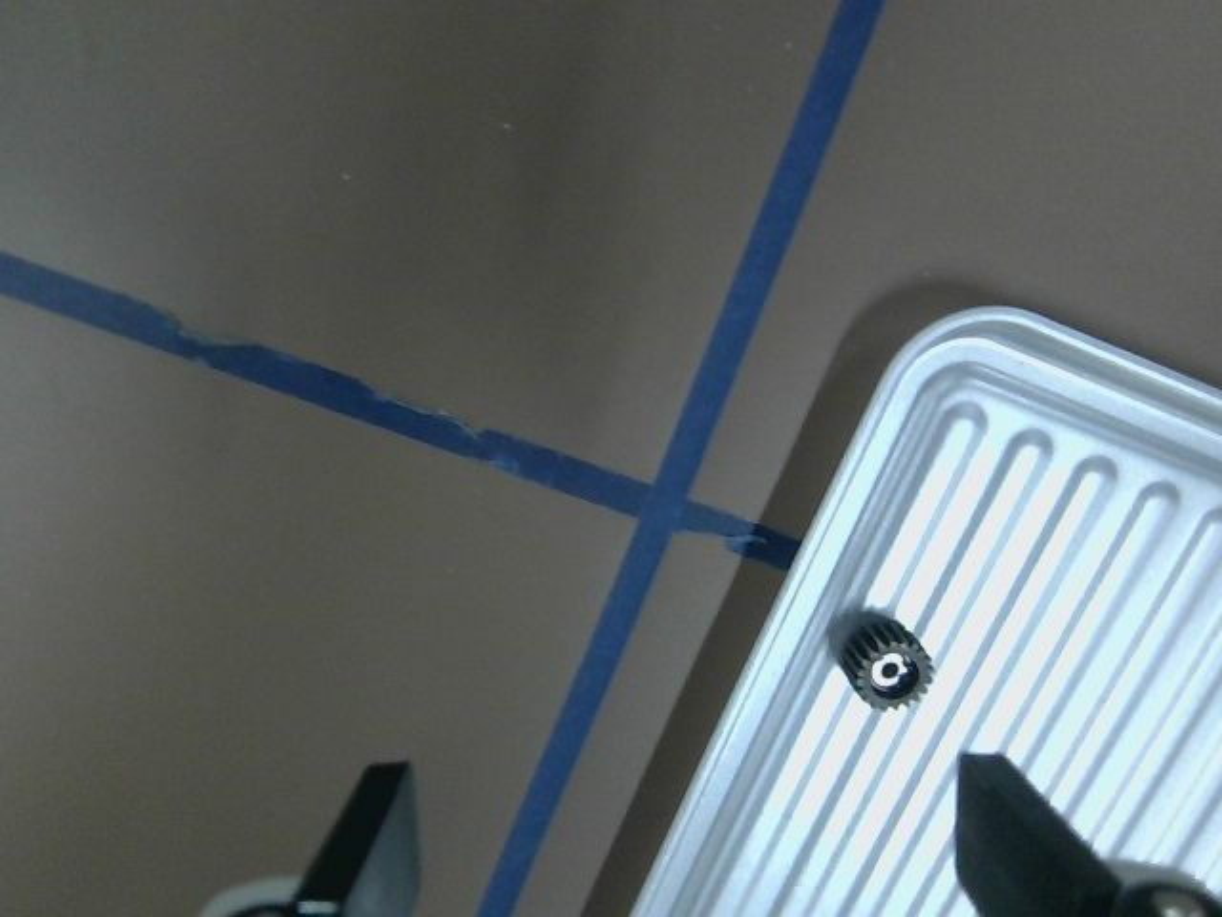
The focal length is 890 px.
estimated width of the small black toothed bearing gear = 2.0 cm
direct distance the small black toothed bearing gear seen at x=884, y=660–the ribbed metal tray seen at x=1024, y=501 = 5.5 cm
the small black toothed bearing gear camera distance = 23.1 cm
